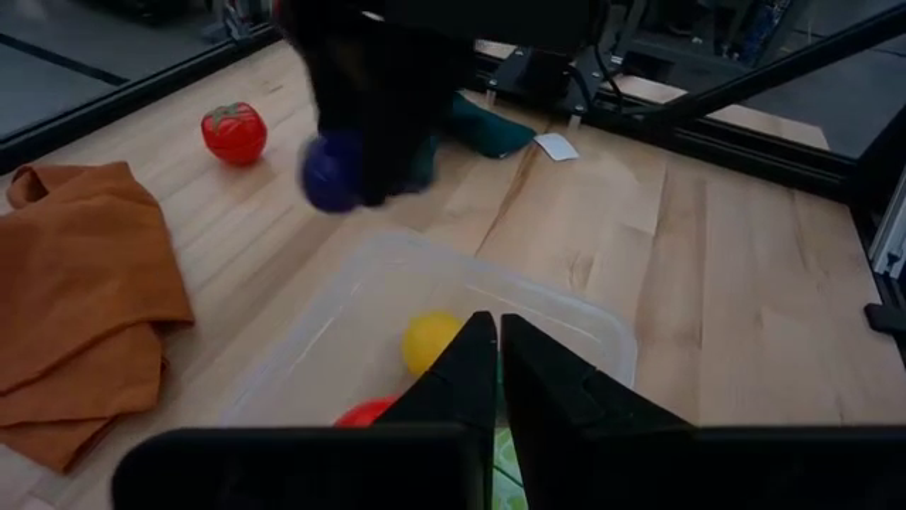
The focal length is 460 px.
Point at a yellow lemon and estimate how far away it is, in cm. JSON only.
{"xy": [432, 330], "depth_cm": 27.1}
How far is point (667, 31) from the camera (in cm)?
218.6
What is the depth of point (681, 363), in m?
0.33
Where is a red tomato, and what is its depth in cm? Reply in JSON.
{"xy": [234, 129], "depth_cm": 39.8}
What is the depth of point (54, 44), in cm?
239.1
